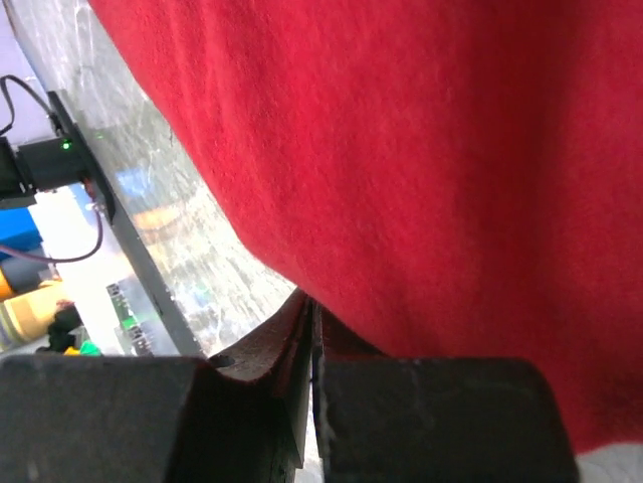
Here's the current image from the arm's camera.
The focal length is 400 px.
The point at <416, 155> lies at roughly 75 millimeters from the camera.
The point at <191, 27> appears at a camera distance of 101 millimeters.
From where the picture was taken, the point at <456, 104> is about 68 millimeters away.
